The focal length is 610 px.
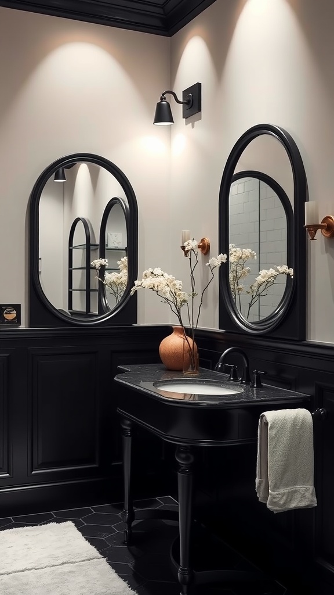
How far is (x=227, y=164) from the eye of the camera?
10.4 ft

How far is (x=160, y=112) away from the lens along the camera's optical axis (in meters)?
3.42

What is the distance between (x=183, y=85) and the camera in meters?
3.72

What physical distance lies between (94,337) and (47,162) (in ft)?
3.52

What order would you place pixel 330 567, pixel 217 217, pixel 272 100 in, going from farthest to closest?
1. pixel 217 217
2. pixel 272 100
3. pixel 330 567

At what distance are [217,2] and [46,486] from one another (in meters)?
2.88

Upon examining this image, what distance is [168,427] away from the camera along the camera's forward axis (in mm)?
2525

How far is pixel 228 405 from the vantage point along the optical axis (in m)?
2.39

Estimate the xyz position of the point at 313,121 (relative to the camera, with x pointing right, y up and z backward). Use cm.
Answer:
(61, 73, -252)

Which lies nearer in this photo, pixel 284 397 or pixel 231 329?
pixel 284 397

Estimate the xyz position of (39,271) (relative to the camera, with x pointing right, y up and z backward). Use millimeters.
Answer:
(-741, 150, -3531)

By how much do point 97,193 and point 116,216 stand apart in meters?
0.18

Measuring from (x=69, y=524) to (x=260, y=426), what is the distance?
152 cm

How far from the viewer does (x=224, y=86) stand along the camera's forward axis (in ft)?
10.7

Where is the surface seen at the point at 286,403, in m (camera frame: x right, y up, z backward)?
(0.49, -0.43, -2.49)

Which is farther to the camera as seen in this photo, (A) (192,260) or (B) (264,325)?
(A) (192,260)

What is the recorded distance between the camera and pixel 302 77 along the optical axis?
102 inches

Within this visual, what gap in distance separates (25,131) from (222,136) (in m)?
1.15

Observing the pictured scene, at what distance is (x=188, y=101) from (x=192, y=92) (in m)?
0.06

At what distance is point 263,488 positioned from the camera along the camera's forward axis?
2.33 metres

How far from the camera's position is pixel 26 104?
3.53 m

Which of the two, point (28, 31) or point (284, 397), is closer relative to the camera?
point (284, 397)

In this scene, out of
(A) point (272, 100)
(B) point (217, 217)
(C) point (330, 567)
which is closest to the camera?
(C) point (330, 567)
